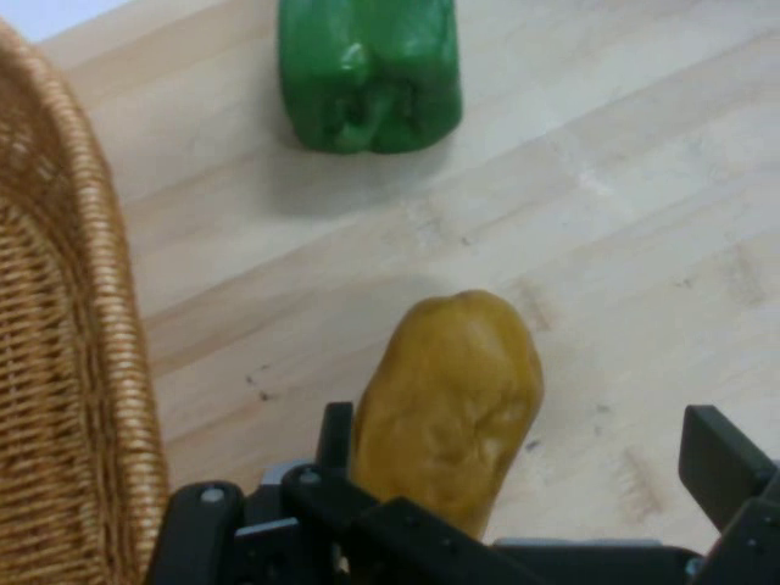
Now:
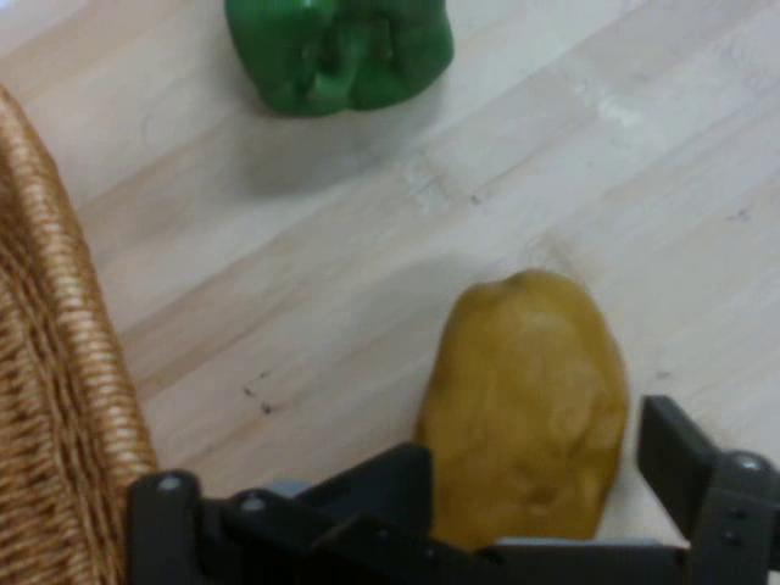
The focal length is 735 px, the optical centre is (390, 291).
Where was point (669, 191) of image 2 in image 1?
[629, 256]
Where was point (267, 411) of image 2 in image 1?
[264, 398]
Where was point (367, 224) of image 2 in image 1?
[370, 251]
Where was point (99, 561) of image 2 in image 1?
[104, 507]
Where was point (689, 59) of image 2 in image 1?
[661, 146]
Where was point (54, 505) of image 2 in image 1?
[72, 455]
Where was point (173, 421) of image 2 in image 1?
[183, 397]
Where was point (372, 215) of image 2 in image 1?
[376, 243]
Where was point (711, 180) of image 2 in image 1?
[665, 251]
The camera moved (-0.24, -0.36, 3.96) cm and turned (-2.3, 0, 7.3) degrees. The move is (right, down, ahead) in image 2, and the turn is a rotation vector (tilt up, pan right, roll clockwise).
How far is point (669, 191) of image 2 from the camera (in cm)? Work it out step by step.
In image 1: (629, 256)
Lens distortion: small
Corrected for the turn = (629, 256) rotated by (2.3, 0, -7.3) degrees = (622, 196)
Parallax in x = 622 - 669 = -47 px
Pixels from centre = 622 - 390 = 232 px
Depth = (focal length * move right - pixels from centre * move ahead) / parallax = (735 * (-0.24) - 232 * 3.96) / (-47) = (-176.4 - 918.72) / (-47) = -1095.12 / (-47) = 23.3 cm
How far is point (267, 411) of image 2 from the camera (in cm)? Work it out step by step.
In image 1: (264, 398)
Lens distortion: small
Corrected for the turn = (264, 398) rotated by (2.3, 0, -7.3) degrees = (277, 383)
Parallax in y = 383 - 411 = -28 px
Pixels from centre = 383 - 291 = 92 px
Depth = (focal length * move down - pixels from centre * move ahead) / parallax = (735 * (-0.36) - 92 * 3.96) / (-28) = (-264.6 - 364.32) / (-28) = -628.92 / (-28) = 22.5 cm
